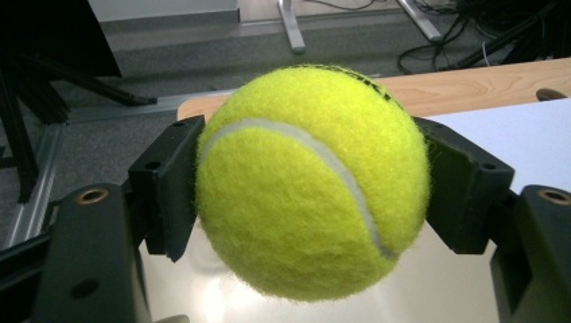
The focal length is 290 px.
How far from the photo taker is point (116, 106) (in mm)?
1275

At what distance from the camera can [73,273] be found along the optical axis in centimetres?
5.1

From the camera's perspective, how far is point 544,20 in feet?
4.026

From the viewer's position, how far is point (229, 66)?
143.2cm

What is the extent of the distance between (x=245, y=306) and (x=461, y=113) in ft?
1.135

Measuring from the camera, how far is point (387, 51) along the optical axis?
5.152 ft

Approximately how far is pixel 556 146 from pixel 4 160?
1.512 metres

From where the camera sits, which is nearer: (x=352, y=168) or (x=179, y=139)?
(x=352, y=168)

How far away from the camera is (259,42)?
1548 millimetres

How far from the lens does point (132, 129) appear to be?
1214 millimetres

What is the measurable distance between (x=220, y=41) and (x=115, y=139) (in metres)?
0.739

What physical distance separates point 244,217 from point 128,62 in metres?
1.618

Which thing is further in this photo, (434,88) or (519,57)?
(519,57)

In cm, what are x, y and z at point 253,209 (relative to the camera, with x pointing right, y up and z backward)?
(-0.8, -1.2, -7.3)

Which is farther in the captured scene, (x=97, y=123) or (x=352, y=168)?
(x=97, y=123)

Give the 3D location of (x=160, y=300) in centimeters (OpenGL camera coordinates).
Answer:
(-10.1, -11.4, -23.7)

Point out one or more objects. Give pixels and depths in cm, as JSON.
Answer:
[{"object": "ball", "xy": [310, 181], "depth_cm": 6.7}]

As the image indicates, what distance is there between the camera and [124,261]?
0.176 ft
